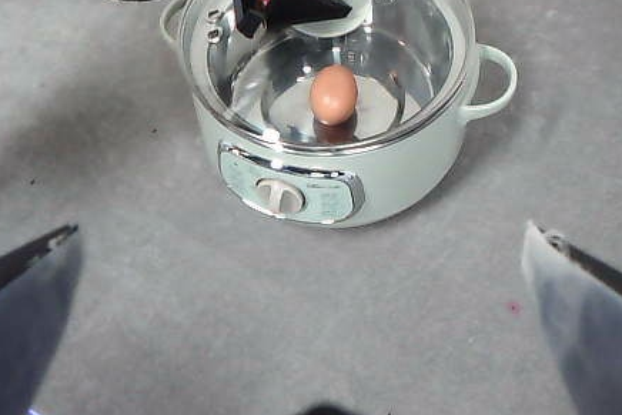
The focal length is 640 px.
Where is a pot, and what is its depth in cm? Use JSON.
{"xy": [421, 163], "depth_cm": 50.7}
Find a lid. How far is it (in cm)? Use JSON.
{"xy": [421, 34], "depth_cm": 58.2}
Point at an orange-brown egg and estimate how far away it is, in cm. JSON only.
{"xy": [334, 93], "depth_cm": 55.3}
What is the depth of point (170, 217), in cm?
59.0
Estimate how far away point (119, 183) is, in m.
0.614
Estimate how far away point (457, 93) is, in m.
0.490
